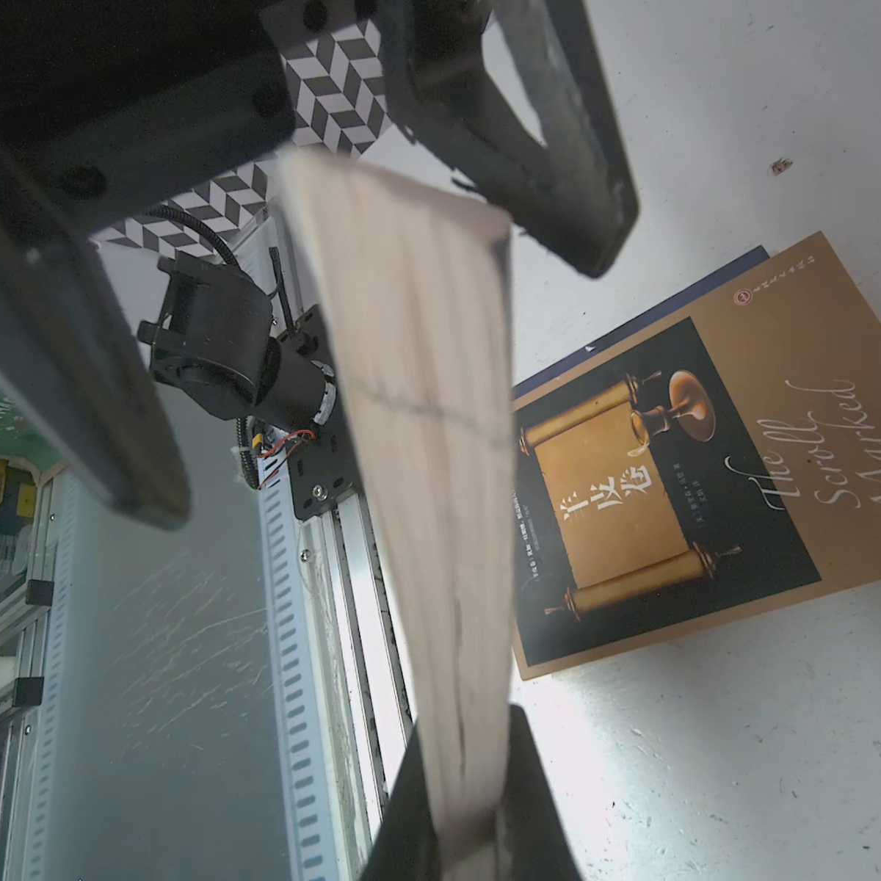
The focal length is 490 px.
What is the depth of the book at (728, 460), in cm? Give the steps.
True size ≈ 17.0 cm
Opposite edges: (682, 294), (770, 608)
Size in the image = √((770 − 682)² + (608 − 294)²) = 326 px
Depth = focal length × true size ÷ size in the image = 490 × 17.0 ÷ 326 = 25.6 cm
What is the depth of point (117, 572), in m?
0.535
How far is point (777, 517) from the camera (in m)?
0.237
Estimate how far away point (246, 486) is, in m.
0.463
